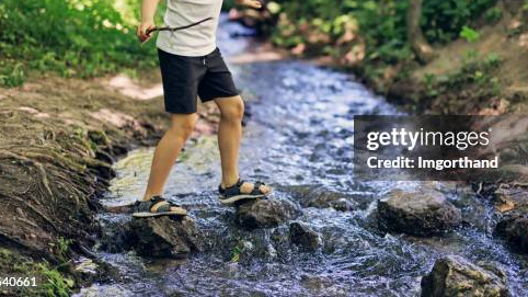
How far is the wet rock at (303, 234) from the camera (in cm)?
485.9
